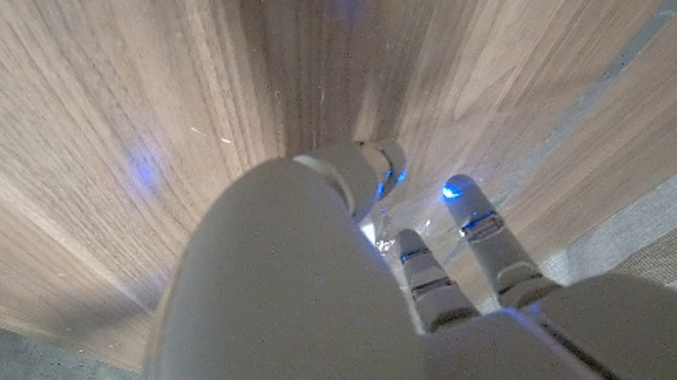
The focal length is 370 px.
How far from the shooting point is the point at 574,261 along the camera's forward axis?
0.625m

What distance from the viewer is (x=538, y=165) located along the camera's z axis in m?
0.344

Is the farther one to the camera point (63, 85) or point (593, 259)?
point (593, 259)

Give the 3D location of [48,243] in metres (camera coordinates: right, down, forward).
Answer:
(-0.170, 0.027, 0.189)

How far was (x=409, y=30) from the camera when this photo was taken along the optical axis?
0.175 metres

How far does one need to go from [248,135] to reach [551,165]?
0.279m

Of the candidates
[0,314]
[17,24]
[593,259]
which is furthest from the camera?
[593,259]

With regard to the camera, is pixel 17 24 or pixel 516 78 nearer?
pixel 17 24

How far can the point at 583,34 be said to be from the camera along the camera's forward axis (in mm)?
224

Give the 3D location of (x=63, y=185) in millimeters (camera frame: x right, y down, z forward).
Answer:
(-134, -3, 162)

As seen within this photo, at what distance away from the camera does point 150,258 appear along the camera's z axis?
0.791ft

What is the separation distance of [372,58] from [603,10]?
0.120 meters

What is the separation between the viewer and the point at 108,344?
0.344 m

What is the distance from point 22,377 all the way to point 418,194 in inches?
47.14

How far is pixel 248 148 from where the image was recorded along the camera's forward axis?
0.192 meters

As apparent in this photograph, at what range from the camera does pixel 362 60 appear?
0.583 feet

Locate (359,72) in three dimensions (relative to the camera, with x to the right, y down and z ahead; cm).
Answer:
(0.8, -4.9, 18.3)

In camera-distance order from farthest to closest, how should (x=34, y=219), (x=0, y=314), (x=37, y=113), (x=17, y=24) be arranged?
(x=0, y=314) → (x=34, y=219) → (x=37, y=113) → (x=17, y=24)

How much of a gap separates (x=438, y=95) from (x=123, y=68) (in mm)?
157

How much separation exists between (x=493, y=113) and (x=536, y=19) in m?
0.061

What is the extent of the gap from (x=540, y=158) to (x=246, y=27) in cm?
27.4

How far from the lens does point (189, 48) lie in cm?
13.9

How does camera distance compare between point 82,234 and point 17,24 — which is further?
point 82,234
